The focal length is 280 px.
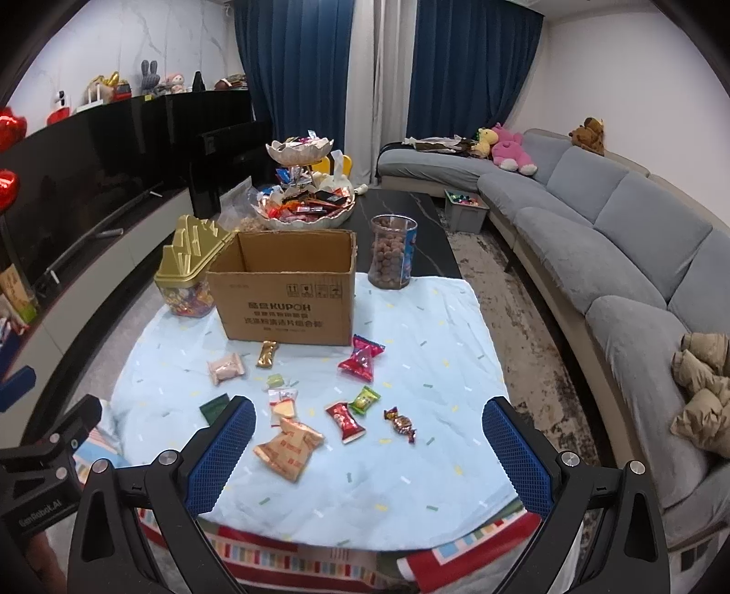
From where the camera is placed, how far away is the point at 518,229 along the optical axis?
120.4 centimetres

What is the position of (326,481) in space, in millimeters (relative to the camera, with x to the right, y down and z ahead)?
(-54, 214, 313)

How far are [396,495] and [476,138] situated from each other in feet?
9.488

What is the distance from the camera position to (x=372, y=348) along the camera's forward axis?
0.455 m

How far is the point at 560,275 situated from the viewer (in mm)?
861

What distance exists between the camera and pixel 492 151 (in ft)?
6.821

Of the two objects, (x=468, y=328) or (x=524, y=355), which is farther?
(x=524, y=355)

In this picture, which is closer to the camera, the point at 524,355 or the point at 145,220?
the point at 524,355

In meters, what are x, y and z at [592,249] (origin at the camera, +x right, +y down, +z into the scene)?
(0.913, -0.265, 0.861)

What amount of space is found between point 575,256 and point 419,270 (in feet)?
2.149

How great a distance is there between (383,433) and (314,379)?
141 mm

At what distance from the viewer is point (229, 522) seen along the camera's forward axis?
252 mm

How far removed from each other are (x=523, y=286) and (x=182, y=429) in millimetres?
1569

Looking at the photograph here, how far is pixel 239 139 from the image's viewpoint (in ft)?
5.751

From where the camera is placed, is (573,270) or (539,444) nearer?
(539,444)

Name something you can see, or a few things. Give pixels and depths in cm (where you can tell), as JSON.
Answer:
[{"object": "long grey sectional sofa", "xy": [616, 220]}, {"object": "tan printed pouch", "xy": [288, 446], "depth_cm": 31.4}, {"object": "red sweet", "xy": [346, 421], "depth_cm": 36.6}]

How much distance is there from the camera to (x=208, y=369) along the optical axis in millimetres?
432

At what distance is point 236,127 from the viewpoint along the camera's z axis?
165.0 cm
